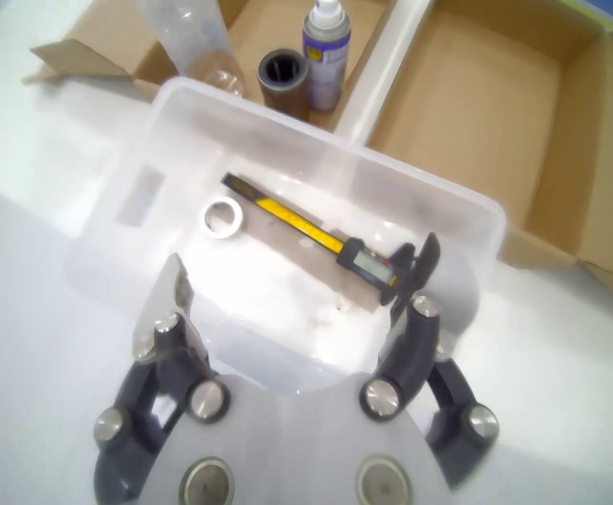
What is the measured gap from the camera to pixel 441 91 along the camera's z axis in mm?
280

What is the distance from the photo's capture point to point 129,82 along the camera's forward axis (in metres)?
0.313

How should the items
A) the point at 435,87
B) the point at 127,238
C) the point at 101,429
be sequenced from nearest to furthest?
the point at 101,429 → the point at 127,238 → the point at 435,87

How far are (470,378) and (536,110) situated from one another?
0.344m

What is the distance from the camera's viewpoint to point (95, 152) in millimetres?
301

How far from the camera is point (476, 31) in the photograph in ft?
0.950

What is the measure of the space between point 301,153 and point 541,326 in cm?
32.5

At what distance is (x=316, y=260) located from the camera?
25.8 cm

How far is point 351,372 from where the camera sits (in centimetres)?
24.1

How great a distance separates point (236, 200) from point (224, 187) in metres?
0.024

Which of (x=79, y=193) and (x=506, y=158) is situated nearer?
(x=506, y=158)

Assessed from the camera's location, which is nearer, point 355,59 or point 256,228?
point 256,228

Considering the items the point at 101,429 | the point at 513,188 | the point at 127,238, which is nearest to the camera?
the point at 101,429

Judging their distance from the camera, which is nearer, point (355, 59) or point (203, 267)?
point (203, 267)

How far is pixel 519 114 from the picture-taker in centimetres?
26.9

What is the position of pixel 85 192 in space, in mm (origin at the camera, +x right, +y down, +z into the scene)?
(-281, -67, 294)

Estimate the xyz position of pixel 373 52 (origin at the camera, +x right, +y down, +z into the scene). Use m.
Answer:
(0.101, -0.256, 0.297)

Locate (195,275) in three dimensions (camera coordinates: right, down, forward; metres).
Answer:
(-0.120, 0.038, 0.268)

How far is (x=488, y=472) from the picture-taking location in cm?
21.8

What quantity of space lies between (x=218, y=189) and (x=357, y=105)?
204mm

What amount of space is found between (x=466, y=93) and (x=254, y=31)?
0.978 ft

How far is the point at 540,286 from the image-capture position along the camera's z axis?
0.241 m

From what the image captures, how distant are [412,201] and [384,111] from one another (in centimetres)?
15.1
